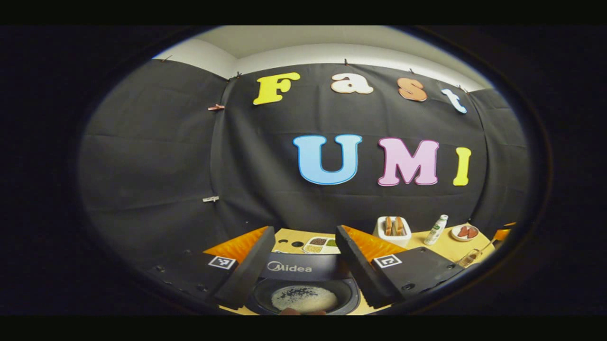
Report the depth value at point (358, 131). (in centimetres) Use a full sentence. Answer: From the lens, point (358, 131) is about 70 centimetres away.
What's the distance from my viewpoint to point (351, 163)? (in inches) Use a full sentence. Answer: The range from the camera to point (351, 163) is 28 inches.
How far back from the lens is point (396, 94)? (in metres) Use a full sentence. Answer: In this image, the depth of point (396, 94) is roughly 0.62 metres.
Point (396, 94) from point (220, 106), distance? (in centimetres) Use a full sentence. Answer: A straight line from point (396, 94) to point (220, 106) would be 109 centimetres long.
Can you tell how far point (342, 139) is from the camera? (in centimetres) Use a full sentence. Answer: Point (342, 139) is at a depth of 71 centimetres.
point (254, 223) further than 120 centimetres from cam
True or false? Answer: false
